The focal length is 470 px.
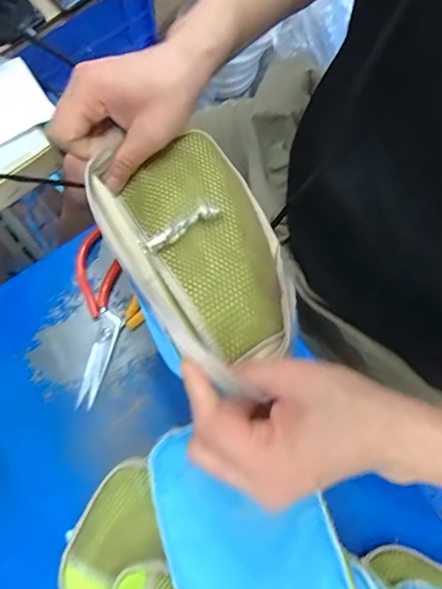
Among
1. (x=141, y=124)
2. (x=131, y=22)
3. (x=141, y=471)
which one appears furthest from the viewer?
(x=131, y=22)

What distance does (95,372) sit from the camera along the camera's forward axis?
0.47 meters

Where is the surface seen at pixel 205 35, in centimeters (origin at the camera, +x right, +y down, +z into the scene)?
(-1.2, -19.6, 35.6)

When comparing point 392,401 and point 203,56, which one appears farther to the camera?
point 203,56

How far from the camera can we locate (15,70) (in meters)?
0.46

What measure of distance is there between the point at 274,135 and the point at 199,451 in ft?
1.32

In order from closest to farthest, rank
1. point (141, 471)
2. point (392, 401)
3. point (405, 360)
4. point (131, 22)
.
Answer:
1. point (392, 401)
2. point (141, 471)
3. point (405, 360)
4. point (131, 22)

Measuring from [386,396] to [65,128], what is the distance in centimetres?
28.4

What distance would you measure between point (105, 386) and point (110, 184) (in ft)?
0.68

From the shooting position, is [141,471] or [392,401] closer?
[392,401]

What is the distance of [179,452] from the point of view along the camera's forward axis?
1.446ft

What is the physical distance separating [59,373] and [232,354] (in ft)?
0.78

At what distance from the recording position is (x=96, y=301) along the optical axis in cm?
48.5

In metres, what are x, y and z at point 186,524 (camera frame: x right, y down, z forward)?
(-0.030, 0.204, 0.409)

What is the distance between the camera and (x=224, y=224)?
1.146 ft

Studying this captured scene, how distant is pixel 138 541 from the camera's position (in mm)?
413

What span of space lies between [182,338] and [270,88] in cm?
40.9

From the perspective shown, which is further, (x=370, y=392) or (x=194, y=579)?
(x=194, y=579)

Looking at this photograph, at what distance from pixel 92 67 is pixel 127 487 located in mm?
360

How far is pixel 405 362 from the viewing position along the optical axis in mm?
487

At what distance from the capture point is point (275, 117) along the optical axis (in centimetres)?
54.7

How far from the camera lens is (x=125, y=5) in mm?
910

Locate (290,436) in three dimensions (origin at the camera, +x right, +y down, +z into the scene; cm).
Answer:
(3.7, 7.6, 25.0)
